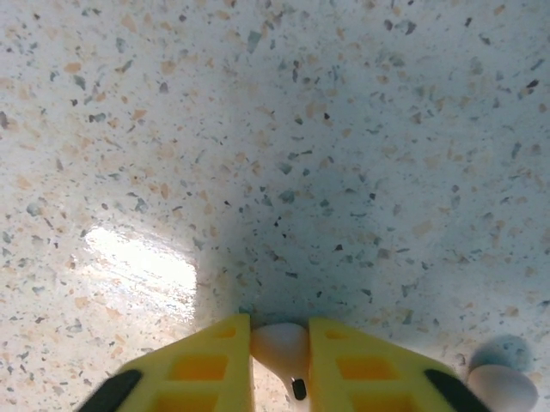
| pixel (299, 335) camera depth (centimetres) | 9 |
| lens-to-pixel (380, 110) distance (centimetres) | 8 |
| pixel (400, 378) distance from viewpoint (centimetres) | 6 |
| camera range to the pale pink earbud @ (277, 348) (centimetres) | 9 |
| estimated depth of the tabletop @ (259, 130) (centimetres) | 8 |
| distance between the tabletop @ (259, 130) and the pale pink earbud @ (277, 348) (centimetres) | 5 |
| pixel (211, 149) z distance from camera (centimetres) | 8 |
